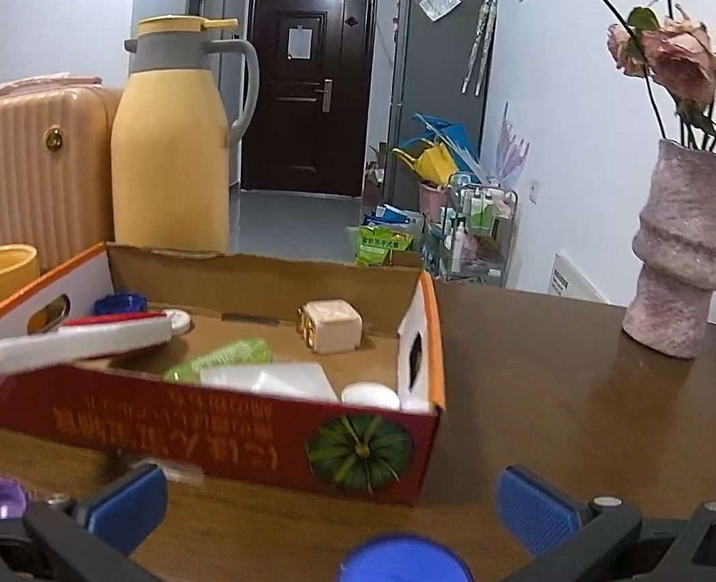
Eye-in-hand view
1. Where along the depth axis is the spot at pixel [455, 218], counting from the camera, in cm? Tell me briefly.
About 217.8 centimetres.
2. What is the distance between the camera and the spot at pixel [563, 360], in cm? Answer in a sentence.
It's roughly 48.2 centimetres from the lens.
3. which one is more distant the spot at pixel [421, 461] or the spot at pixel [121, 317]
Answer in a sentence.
That's the spot at pixel [121, 317].
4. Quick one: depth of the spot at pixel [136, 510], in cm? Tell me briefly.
About 10.2 centimetres.
